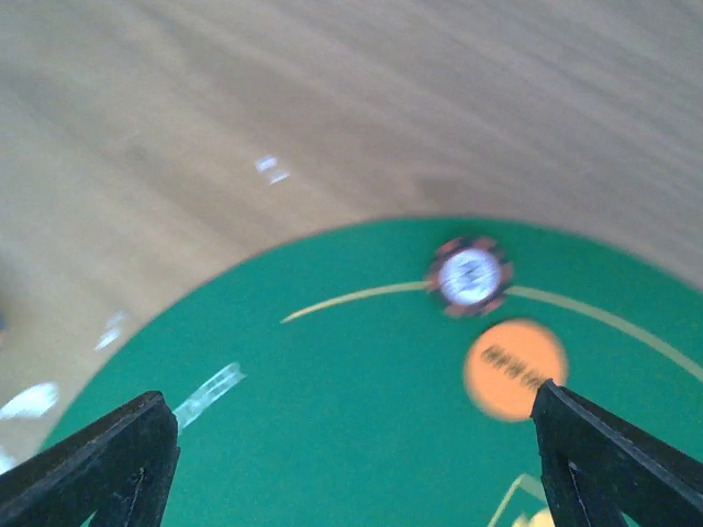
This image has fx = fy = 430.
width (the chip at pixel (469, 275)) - 4.3 cm
